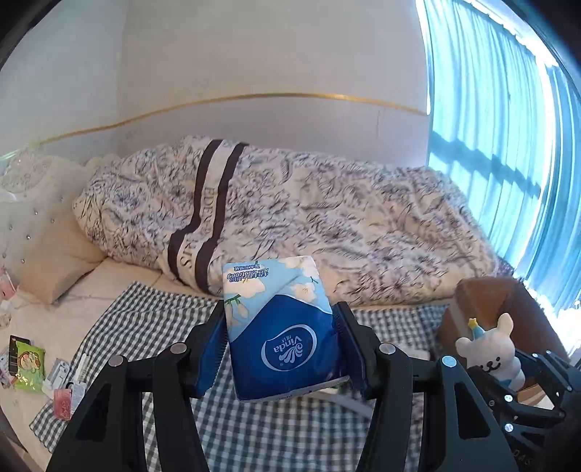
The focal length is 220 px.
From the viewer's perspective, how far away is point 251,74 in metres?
0.95

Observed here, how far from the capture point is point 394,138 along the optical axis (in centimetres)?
102.5

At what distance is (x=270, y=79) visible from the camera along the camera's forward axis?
95.7 cm

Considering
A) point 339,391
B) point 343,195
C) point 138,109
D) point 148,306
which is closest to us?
point 339,391

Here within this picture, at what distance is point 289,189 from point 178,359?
0.72 m

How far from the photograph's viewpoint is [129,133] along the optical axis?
114.5 cm

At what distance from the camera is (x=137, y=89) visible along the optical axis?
1.00 meters

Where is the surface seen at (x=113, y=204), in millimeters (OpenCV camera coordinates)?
(-579, -155, 601)

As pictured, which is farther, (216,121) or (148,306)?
(216,121)

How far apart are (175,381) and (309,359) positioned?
5.8cm

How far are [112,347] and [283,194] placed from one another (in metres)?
0.68

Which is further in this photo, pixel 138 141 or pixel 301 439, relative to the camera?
pixel 138 141

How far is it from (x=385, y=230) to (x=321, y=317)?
1.940 feet

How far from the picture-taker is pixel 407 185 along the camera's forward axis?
67.5cm

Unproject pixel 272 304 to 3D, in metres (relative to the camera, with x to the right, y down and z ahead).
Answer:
(-0.005, 0.026, 0.104)

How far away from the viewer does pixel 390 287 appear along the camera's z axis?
481mm

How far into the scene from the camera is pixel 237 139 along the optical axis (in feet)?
3.71
